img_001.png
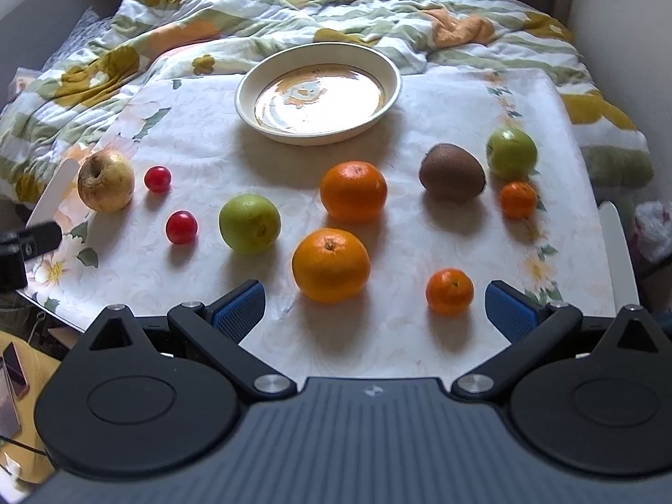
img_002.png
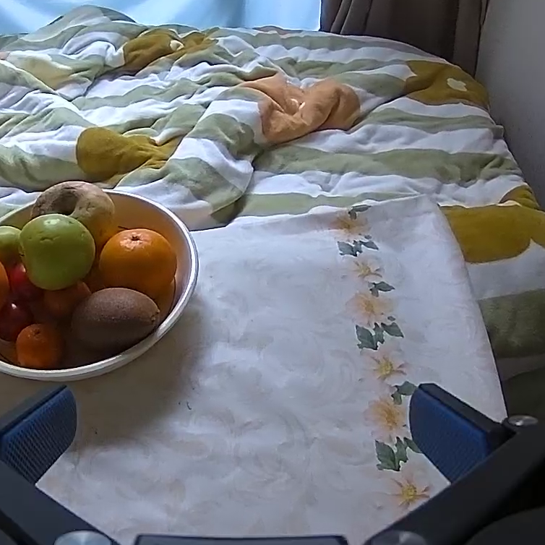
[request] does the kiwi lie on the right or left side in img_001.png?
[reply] Right.
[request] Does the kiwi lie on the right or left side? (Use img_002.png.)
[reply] Left.
